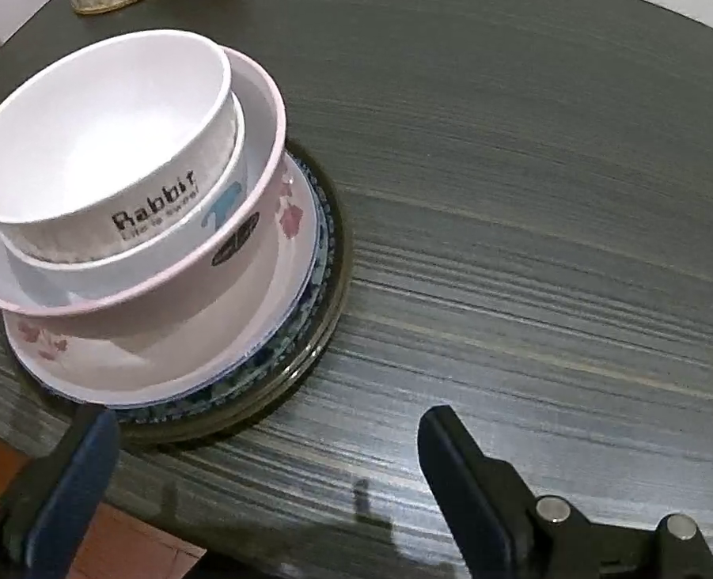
which one closer to camera, pixel (x=383, y=196) or the blue-rimmed plate at (x=275, y=355)? -> The blue-rimmed plate at (x=275, y=355)
Compared with the pink-rimmed bowl at (x=245, y=233), is the white bowl at (x=101, y=141) closer to the camera? -> No
camera to pixel (x=151, y=538) distance pls -> 55.5 cm
Tell me the distance between the camera and the dark table at (x=552, y=221). -> 24.4 cm
Farther one, pixel (x=403, y=225) or pixel (x=51, y=522)? -> Pixel (x=403, y=225)
Who's closer to the camera, pixel (x=274, y=116) or pixel (x=178, y=263)? -> Pixel (x=178, y=263)
Less than 24 cm from the camera: is that where pixel (x=599, y=458) is? -> Yes
